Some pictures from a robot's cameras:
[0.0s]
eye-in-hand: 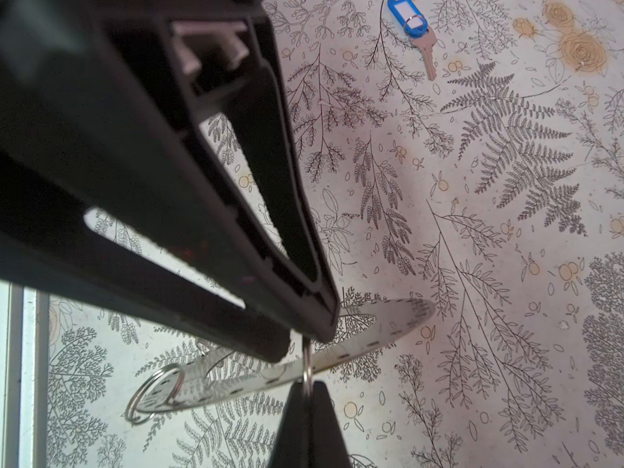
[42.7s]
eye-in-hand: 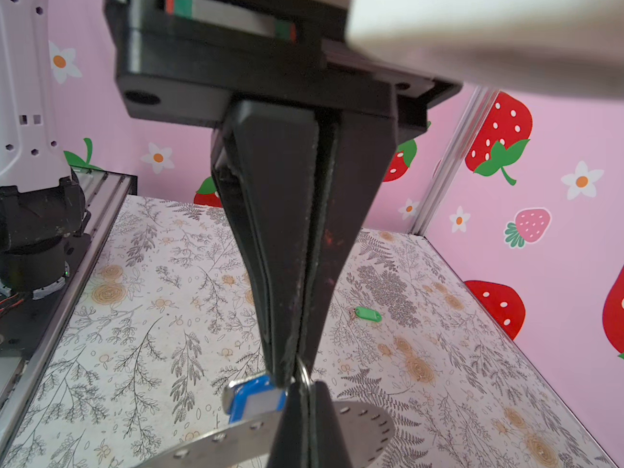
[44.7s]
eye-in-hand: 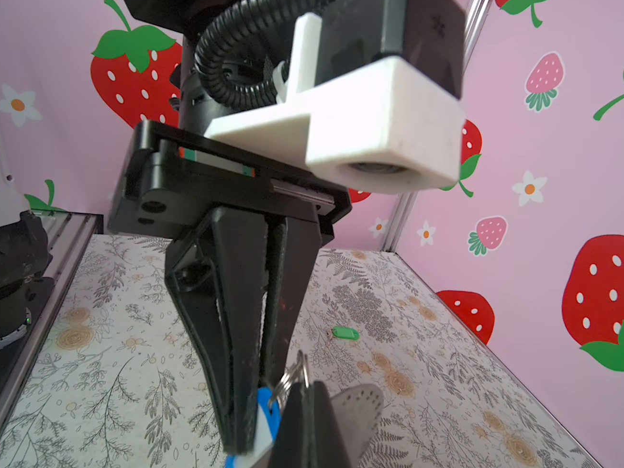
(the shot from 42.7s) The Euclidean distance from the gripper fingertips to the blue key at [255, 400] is 2.3 cm.
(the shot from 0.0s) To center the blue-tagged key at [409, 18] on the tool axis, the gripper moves 9.4 cm to the right and 10.8 cm up.
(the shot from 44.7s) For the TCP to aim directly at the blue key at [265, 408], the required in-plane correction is 1.4 cm to the left and 2.1 cm down.
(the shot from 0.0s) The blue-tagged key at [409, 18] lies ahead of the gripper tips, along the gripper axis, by 27.2 cm.
